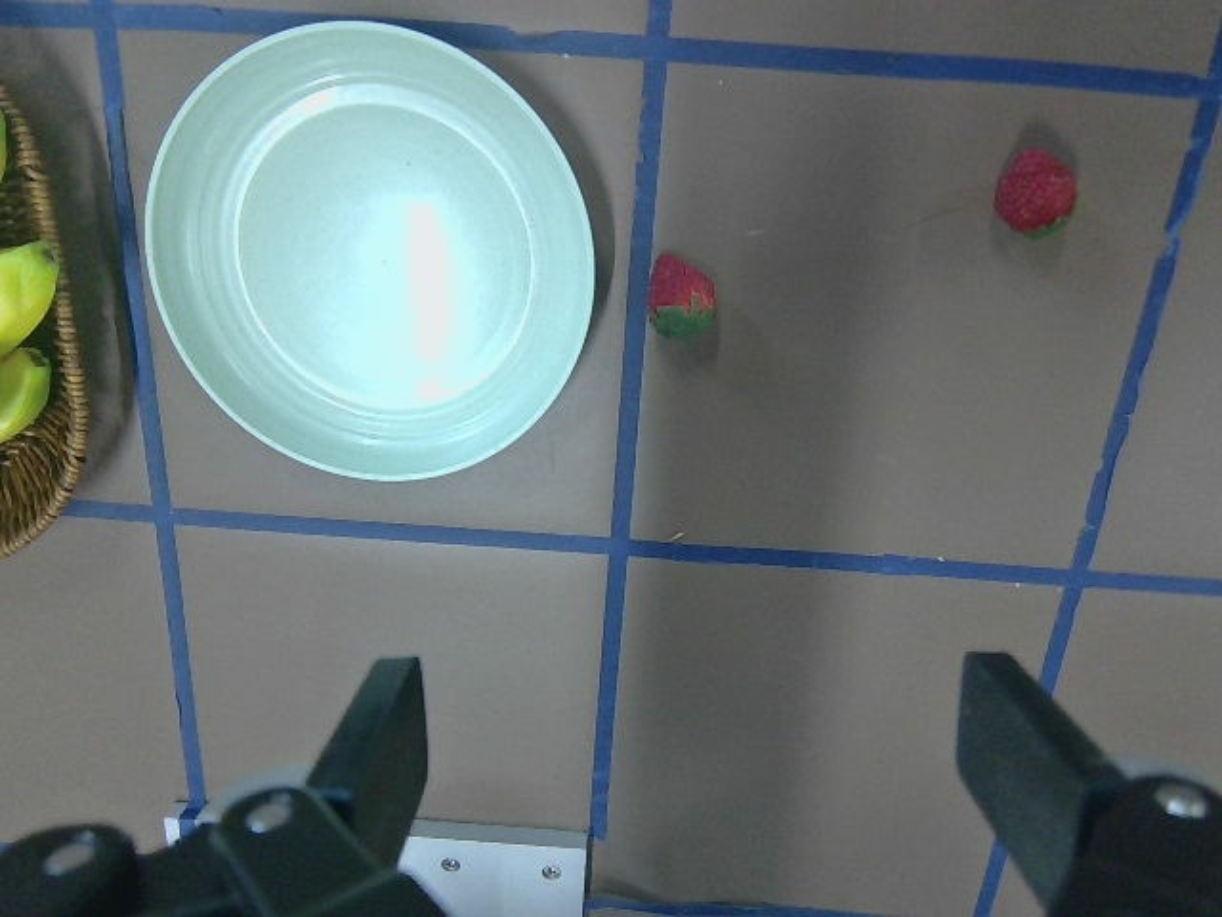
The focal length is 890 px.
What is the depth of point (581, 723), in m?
0.501
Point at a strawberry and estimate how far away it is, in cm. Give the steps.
Position in the image: (1037, 190)
Edge pixels: (1004, 172), (1068, 217)
Size in the image = sqrt((1068 - 1004)^2 + (217 - 172)^2) = 78 px
Physical size ≈ 3.2 cm
Distance from the camera = focal length * physical size / size in the image = 890 * 3.2 / 78 = 36.5 cm
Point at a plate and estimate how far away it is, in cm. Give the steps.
Position in the image: (371, 249)
Edge pixels: (147, 250), (590, 250)
Size in the image = 590 - 147 = 443 px
Physical size ≈ 19.4 cm
Distance from the camera = focal length * physical size / size in the image = 890 * 19.4 / 443 = 39.0 cm
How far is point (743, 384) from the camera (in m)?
0.429
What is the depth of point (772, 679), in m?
0.487
